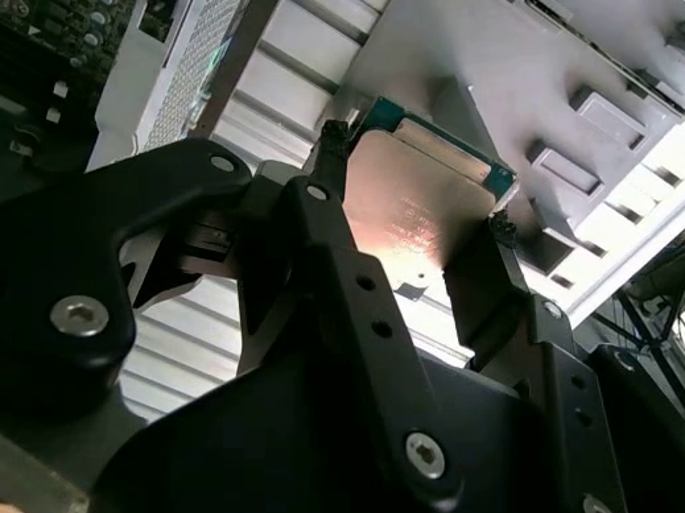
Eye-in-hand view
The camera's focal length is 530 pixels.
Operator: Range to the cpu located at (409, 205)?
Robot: ~0.143 m
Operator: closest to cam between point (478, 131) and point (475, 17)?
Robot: point (478, 131)
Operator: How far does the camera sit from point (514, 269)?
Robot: ~0.131 m
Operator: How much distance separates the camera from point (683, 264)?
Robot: ~1.317 m
